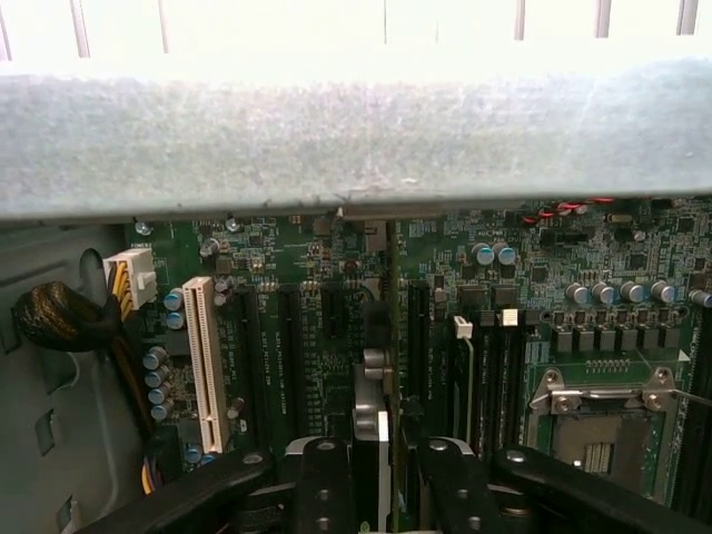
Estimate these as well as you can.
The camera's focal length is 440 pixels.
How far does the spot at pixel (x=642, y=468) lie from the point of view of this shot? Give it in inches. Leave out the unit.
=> 9.1
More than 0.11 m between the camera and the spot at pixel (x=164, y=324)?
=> yep
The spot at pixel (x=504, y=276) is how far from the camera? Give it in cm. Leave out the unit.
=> 20.6
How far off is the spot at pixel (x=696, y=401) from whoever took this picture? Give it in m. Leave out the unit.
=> 0.203
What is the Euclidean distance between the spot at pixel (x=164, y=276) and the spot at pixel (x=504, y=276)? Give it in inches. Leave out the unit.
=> 6.3
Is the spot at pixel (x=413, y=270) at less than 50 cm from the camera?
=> yep
